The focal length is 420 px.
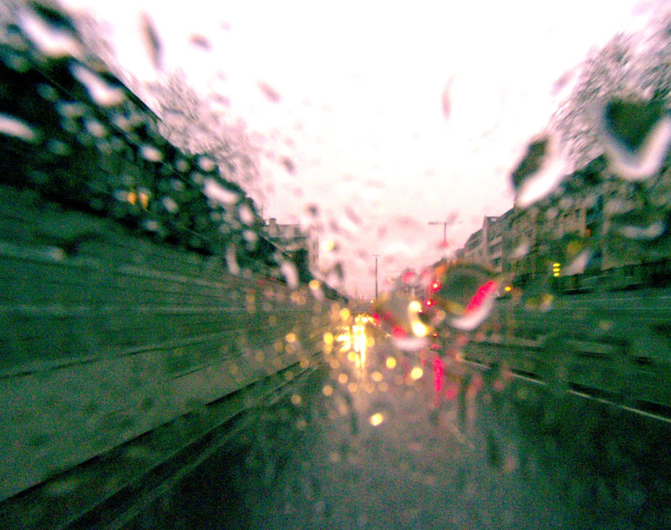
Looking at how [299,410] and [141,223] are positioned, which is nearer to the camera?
[141,223]

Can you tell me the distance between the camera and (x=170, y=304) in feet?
21.1

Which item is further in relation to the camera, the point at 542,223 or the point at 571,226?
the point at 542,223

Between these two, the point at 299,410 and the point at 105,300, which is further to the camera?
the point at 299,410

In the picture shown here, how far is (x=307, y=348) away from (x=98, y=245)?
53.3 ft

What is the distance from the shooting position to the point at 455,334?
6302cm

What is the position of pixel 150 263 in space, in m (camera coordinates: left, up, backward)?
(2.53, -0.02, -5.94)

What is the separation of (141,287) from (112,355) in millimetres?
1076

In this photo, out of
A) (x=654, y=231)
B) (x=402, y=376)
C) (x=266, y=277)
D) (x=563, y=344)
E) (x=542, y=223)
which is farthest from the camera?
(x=542, y=223)

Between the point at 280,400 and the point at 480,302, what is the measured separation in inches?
1720

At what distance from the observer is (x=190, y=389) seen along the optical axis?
685cm

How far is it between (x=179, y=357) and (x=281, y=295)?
8.42 m

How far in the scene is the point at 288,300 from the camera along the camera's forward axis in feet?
53.2

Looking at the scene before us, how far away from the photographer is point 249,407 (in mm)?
8253

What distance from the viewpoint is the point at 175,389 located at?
6304 millimetres

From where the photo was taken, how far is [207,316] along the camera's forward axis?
7.94m

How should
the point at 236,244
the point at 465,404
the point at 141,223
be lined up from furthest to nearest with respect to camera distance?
the point at 236,244, the point at 465,404, the point at 141,223

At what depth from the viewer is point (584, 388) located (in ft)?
28.2

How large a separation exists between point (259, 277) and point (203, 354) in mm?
4286

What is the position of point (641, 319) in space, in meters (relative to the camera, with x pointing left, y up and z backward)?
(-15.36, -2.78, -20.17)

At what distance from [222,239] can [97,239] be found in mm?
4882

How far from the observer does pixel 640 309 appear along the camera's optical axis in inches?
802

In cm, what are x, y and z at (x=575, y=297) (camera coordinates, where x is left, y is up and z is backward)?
(-1580, -221, -2697)
